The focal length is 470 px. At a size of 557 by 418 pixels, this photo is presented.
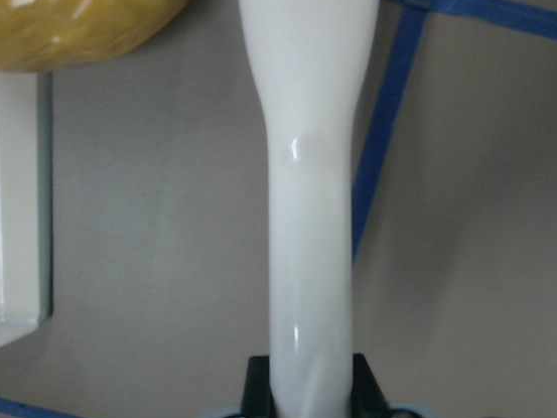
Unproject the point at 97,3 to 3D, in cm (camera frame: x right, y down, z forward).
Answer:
(-6.1, -7.0, 15.8)

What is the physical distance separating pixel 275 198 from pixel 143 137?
9.9cm

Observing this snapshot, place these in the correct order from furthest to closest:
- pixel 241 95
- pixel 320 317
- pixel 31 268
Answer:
pixel 31 268, pixel 241 95, pixel 320 317

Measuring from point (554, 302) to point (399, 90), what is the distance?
119mm

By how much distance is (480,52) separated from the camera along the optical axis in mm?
188

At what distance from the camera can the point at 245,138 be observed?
0.202m

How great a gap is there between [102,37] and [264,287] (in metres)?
0.125

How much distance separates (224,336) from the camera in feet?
0.745

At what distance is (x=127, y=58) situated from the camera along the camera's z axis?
0.646ft

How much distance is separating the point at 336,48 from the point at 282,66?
0.051 feet

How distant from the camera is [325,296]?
0.127 meters

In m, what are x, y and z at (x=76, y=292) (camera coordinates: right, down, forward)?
(-0.099, 0.041, 0.227)

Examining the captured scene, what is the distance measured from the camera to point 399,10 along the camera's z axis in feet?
0.610

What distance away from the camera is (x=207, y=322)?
0.740 ft

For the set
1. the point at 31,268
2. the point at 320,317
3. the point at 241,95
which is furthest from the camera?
the point at 31,268

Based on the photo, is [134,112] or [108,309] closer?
[134,112]

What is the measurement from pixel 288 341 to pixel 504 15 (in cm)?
15.1

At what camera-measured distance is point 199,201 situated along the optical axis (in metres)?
0.211

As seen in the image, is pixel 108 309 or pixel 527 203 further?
pixel 108 309

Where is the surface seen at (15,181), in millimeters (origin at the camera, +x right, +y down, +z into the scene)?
(-121, -13, 213)

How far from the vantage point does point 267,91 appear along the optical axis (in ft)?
0.434

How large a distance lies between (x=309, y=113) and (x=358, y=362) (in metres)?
0.080
